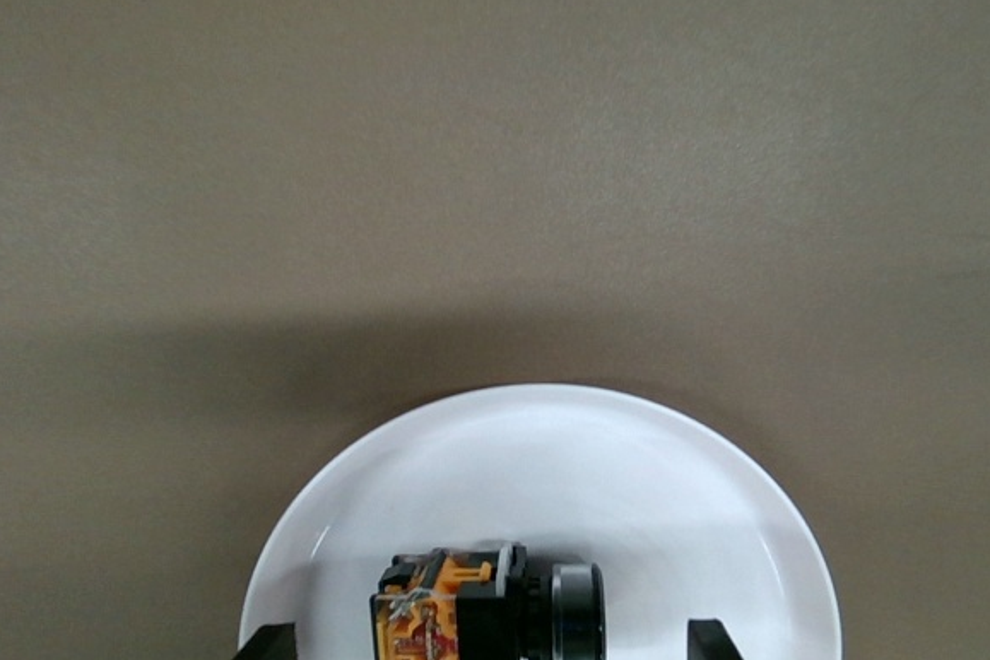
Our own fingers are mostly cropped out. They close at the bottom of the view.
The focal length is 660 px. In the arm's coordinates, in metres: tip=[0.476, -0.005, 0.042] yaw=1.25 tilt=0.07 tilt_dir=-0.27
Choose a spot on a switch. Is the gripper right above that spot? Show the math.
Switch: pixel (489, 618)
Going straight down, the gripper lands at: (496, 585)
Gap right in the image ≈ -0.002 m
Gap up in the image ≈ -0.007 m
Image right, in the arm's axes = (cos(yaw), sin(yaw)) = (cos(1.25), sin(1.25)) = (0.315, 0.949)
Image up, in the arm's axes = (-sin(yaw), cos(yaw)) = (-0.949, 0.315)
Move = gap right * image right + gap up * image up = -0.002 * (0.315, 0.949) + (-0.007) * (-0.949, 0.315) = (0.006, -0.004) m
Target = tip + move = (0.476, -0.005) + (0.006, -0.004) = (0.482, -0.009) m
Distance to move = sqrt(0.006^2 + (-0.004)^2) = 0.007 m
Lined up (within 0.02 m)? 0.007 < 0.02, so yes
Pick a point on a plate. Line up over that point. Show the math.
Plate: pixel (669, 477)
Going straight down, the gripper lands at: (496, 585)
Gap right in the image ≈ 0.054 m
Gap up in the image ≈ 0.025 m
Image right, in the arm's axes = (cos(yaw), sin(yaw)) = (cos(1.25), sin(1.25)) = (0.315, 0.949)
Image up, in the arm's axes = (-sin(yaw), cos(yaw)) = (-0.949, 0.315)
Move = gap right * image right + gap up * image up = 0.054 * (0.315, 0.949) + 0.025 * (-0.949, 0.315) = (-0.007, 0.059) m
Target = tip + move = (0.476, -0.005) + (-0.007, 0.059) = (0.469, 0.054) m
Distance to move = sqrt((-0.007)^2 + 0.059^2) = 0.059 m
Lined up before moving (within 0.02 m)? 0.059 >= 0.02, so no
